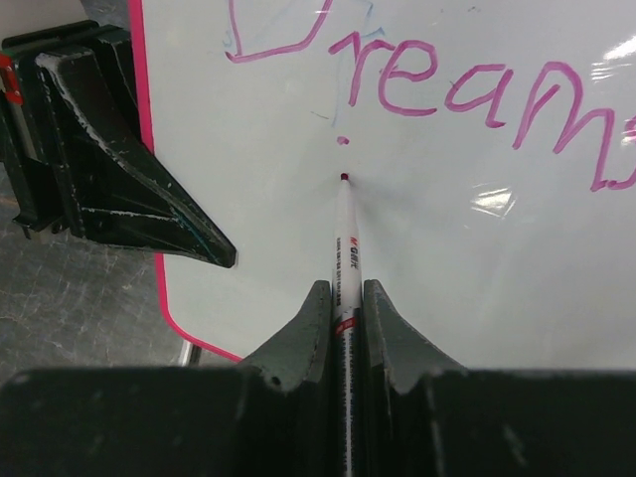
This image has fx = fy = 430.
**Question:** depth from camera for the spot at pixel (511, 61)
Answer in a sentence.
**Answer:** Its depth is about 0.141 metres.

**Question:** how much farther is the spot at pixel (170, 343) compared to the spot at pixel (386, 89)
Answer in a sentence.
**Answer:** My estimate is 0.169 metres.

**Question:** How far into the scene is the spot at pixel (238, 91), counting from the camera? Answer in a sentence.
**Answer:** The depth is 0.185 metres.

